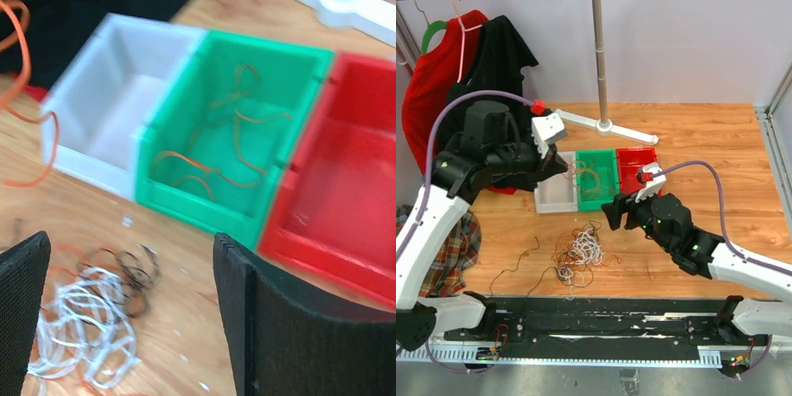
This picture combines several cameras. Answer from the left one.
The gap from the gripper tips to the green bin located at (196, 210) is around 17.0 centimetres.
